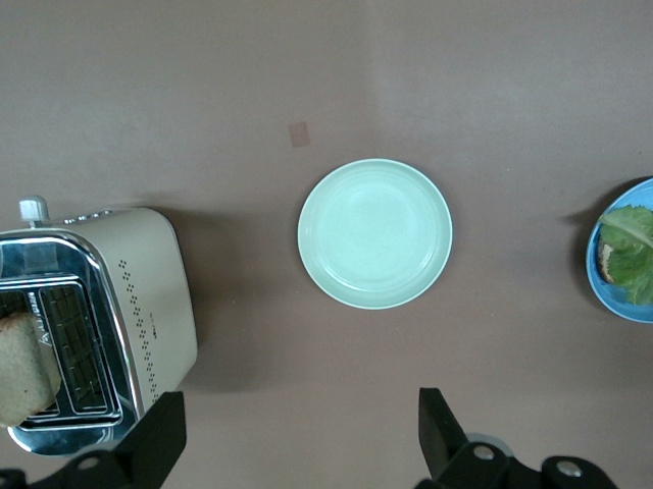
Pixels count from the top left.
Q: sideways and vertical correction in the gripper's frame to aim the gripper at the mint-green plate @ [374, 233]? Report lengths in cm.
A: 7.0 cm to the right, 5.0 cm up
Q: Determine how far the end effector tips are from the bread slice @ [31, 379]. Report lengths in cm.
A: 37.8 cm
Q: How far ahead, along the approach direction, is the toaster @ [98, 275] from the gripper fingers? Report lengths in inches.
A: 8.3 in
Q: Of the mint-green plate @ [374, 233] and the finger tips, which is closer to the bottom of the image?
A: the finger tips
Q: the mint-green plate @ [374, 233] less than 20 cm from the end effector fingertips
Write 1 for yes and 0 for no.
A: 0
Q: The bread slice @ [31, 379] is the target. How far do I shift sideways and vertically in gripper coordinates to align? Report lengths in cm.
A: 29.1 cm to the left, 9.0 cm down
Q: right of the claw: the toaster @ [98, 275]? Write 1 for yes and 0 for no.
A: 0
